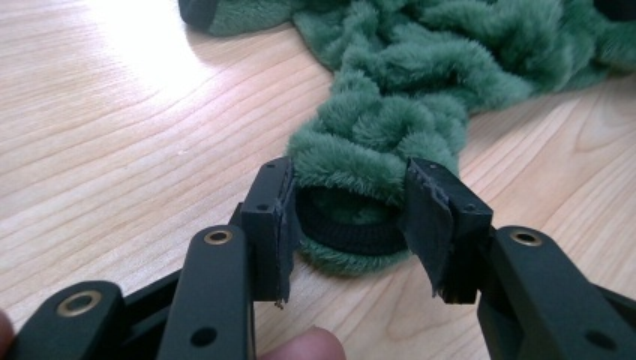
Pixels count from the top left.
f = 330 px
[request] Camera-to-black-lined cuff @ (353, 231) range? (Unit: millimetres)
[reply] Its depth is about 98 mm.
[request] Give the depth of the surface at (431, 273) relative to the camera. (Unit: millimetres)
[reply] 80 mm or so.
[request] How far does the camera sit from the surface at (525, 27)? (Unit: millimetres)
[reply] About 145 mm from the camera.
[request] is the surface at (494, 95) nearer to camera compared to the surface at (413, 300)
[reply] no
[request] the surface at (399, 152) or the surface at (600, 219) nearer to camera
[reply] the surface at (399, 152)
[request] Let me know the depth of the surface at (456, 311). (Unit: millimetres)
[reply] Roughly 105 mm from the viewpoint.
